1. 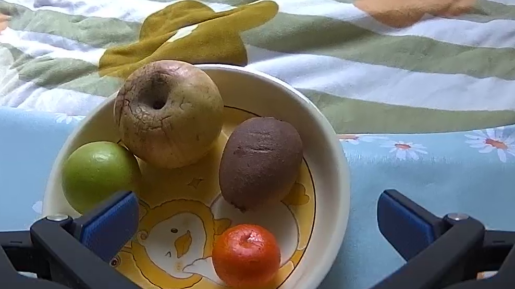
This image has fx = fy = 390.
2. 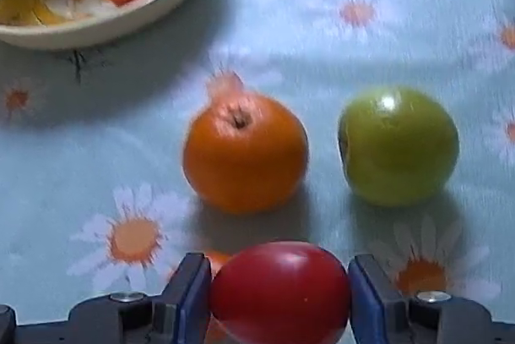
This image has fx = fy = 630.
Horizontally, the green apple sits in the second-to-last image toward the left.
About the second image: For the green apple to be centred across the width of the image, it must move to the left.
